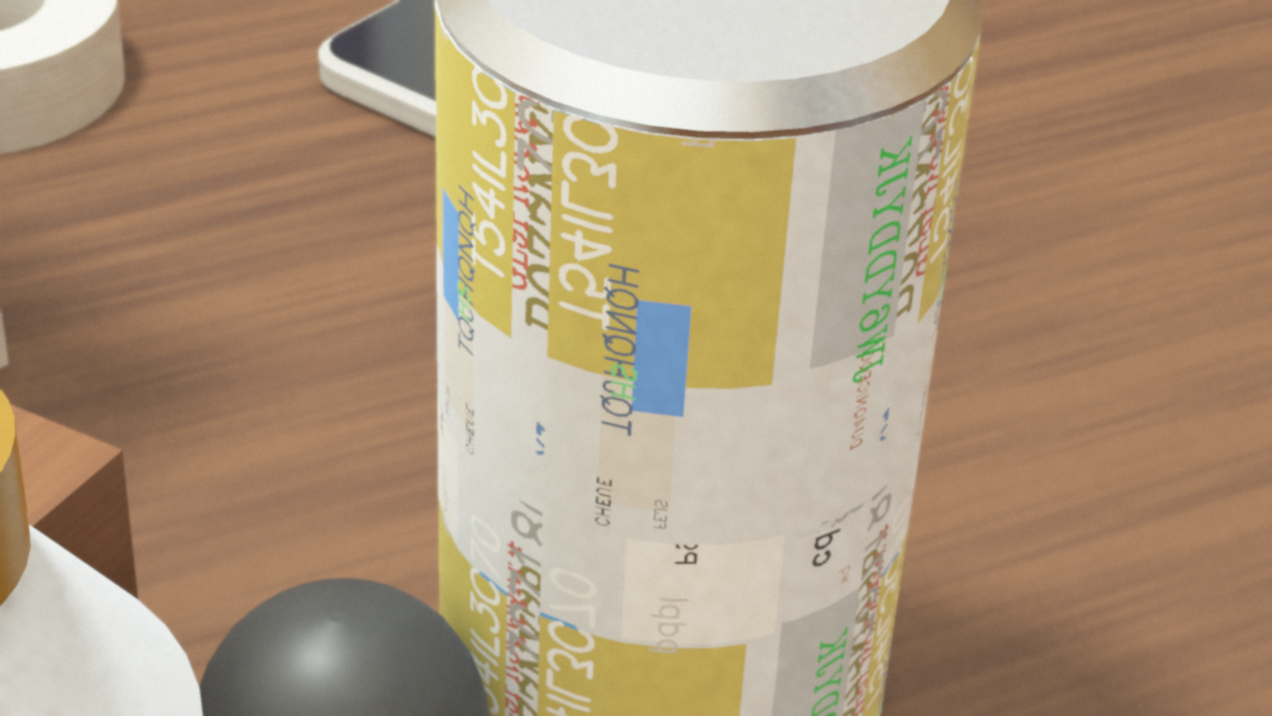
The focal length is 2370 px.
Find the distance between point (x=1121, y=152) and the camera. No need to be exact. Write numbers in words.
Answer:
Nineteen inches.
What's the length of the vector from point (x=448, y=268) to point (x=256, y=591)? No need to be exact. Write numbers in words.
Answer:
Four inches.
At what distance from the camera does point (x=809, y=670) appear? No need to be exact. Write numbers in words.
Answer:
Twelve inches.
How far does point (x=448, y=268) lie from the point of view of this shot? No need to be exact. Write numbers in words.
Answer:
Twelve inches.
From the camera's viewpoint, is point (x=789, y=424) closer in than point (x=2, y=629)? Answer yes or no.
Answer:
No.
